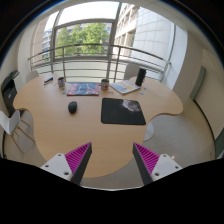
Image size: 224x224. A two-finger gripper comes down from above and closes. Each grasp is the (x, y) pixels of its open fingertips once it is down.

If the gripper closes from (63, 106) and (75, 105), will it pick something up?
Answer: No

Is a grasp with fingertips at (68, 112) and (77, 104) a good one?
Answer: Yes

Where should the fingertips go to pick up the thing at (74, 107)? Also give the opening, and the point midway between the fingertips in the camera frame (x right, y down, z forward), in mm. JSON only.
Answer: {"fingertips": [[67, 108], [78, 107]], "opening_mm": 85, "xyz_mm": [-261, -23, 542]}

